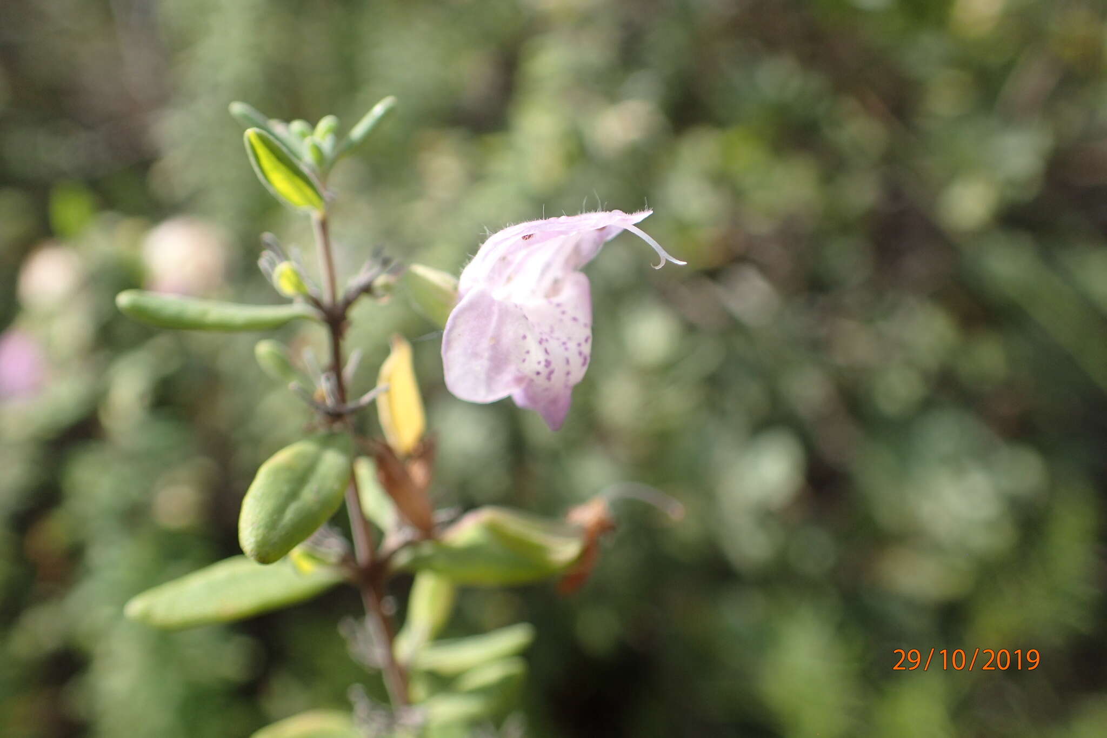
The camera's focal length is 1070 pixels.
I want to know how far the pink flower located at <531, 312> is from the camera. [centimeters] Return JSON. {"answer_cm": 6.2}
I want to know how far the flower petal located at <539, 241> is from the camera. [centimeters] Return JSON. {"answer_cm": 6.2}
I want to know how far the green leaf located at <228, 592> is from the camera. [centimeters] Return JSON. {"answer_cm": 6.7}
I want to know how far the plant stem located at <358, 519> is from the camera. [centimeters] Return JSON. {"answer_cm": 6.7}
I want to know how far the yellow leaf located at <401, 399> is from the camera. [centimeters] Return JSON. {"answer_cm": 6.6}
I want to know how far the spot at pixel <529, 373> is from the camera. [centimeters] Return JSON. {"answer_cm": 5.9}
